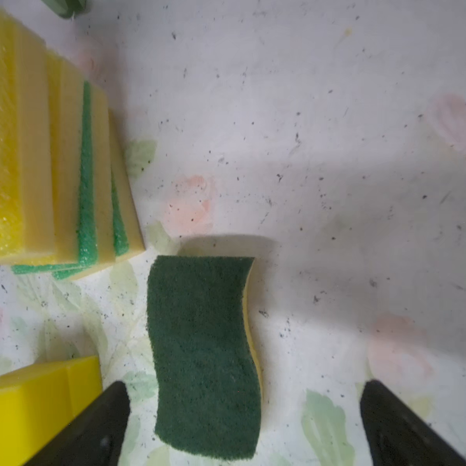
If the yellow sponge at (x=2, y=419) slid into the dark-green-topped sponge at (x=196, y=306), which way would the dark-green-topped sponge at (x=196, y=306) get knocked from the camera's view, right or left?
right
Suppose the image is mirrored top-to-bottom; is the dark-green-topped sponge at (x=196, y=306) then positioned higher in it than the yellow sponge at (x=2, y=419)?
no
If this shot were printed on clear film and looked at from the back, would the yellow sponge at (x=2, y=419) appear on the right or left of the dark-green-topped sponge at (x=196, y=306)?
right
